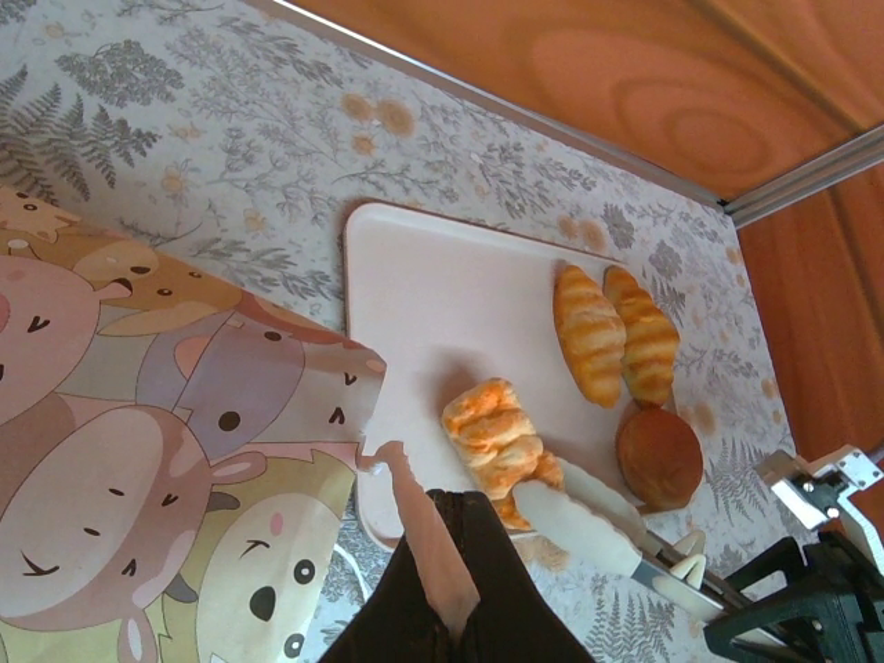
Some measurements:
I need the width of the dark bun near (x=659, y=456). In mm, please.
83
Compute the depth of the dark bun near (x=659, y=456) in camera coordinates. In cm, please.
49.1
